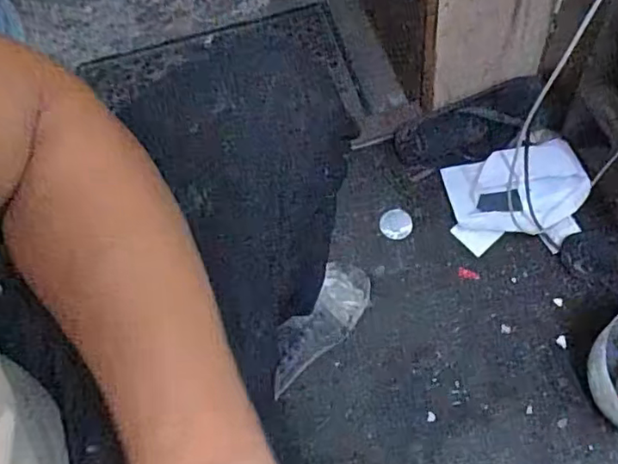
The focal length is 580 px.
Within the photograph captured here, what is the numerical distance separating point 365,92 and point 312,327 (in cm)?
46.4

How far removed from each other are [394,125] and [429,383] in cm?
39.8

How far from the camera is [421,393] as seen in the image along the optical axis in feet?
2.46

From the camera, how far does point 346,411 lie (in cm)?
74.5

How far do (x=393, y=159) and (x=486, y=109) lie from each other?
16.2 centimetres

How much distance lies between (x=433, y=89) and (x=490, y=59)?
4.28 inches

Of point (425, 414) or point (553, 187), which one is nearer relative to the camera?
point (425, 414)

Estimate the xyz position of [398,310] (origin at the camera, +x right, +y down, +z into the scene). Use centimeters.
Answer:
(12.9, 10.9, 80.1)

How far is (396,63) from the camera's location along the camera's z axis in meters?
0.97

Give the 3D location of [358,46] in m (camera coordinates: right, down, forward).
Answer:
(0.091, -0.317, 0.995)

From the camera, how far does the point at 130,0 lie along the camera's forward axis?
3.611 feet

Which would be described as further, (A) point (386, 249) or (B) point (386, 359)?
(A) point (386, 249)

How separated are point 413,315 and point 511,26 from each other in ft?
1.36

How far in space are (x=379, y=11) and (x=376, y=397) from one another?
2.026 feet

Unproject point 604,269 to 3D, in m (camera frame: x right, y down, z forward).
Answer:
(0.423, 0.053, 0.778)

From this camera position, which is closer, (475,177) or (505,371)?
(505,371)

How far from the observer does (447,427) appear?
2.379 feet

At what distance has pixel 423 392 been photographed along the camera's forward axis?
2.463 ft

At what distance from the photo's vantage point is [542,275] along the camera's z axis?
790 mm

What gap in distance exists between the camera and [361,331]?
0.78m

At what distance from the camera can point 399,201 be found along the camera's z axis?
2.855 ft
